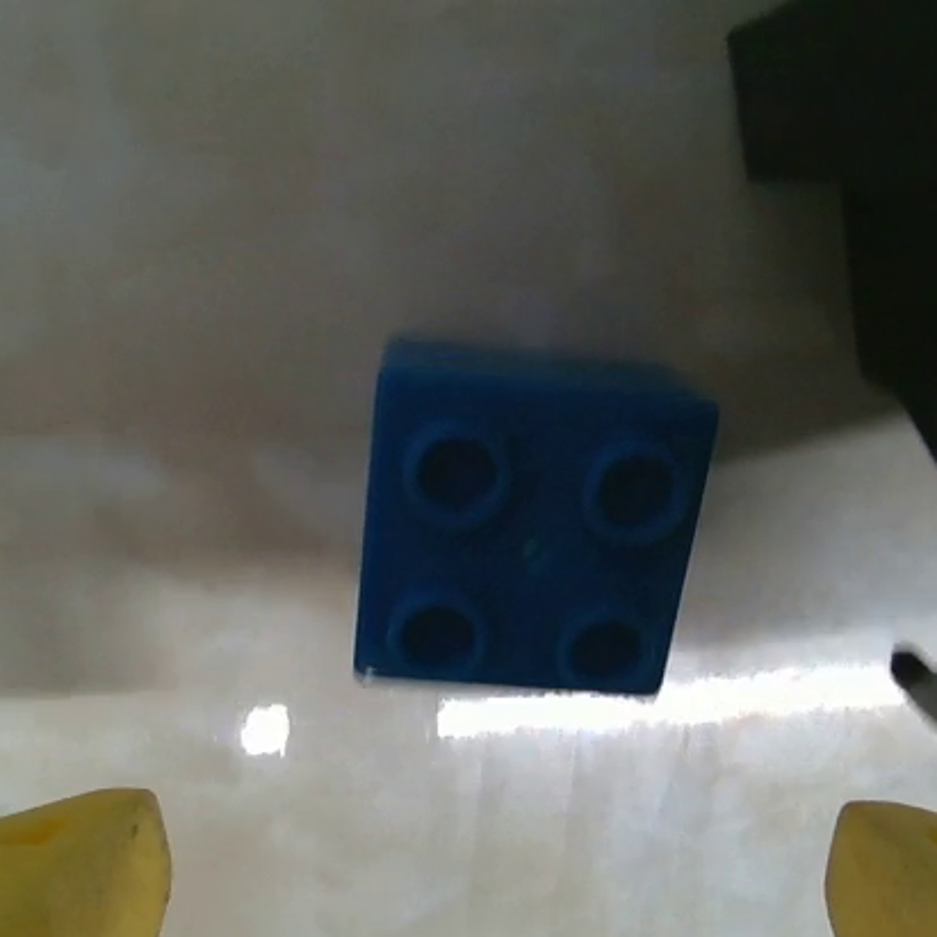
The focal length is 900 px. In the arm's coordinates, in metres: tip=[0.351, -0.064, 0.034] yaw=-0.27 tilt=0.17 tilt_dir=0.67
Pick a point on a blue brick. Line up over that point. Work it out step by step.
Blue brick: pixel (536, 484)
Where the gripper would land: (483, 731)
Gap right in the image ≈ 0.003 m
Gap up in the image ≈ 0.039 m
Image right, in the arm's axes = (cos(yaw), sin(yaw)) = (cos(-0.27), sin(-0.27)) = (0.964, -0.267)
Image up, in the arm's axes = (-sin(yaw), cos(yaw)) = (0.267, 0.964)
Move = gap right · image right + gap up · image up = 0.003 · (0.964, -0.267) + 0.039 · (0.267, 0.964) = (0.013, 0.037) m
Target = tip + move = (0.351, -0.064) + (0.013, 0.037) = (0.364, -0.027) m
Length of the move = √(0.013² + 0.037²) = 0.039 m
Lined up already (within 0.02 m)? 0.039 ≥ 0.02, so no
